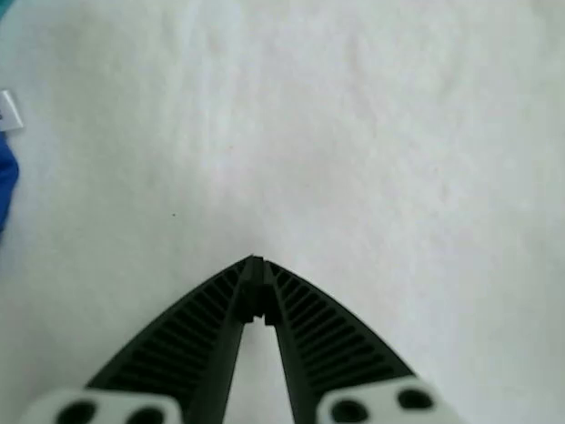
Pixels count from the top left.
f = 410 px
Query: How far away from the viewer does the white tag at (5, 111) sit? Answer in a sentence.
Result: The camera sees the white tag at (5, 111) at a depth of 14.6 centimetres.
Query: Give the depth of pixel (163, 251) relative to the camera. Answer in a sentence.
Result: From the lens, pixel (163, 251) is about 14.3 centimetres away.
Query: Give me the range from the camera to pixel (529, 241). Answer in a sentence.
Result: Relative to the camera, pixel (529, 241) sits at a depth of 12.6 centimetres.
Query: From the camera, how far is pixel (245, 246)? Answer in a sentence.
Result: The z-distance from the camera to pixel (245, 246) is 13.9 centimetres.
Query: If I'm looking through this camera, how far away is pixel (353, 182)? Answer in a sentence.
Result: From the viewpoint of this photo, pixel (353, 182) is 13.4 centimetres away.
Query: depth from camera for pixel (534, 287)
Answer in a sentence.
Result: The picture puts pixel (534, 287) at a depth of 12.6 centimetres.
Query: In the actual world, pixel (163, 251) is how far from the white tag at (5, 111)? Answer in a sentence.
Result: In the real scene, pixel (163, 251) and the white tag at (5, 111) are separated by 7.5 centimetres, point to point.
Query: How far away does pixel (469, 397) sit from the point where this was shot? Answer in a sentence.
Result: The camera's distance to pixel (469, 397) comes out to 12.9 centimetres.
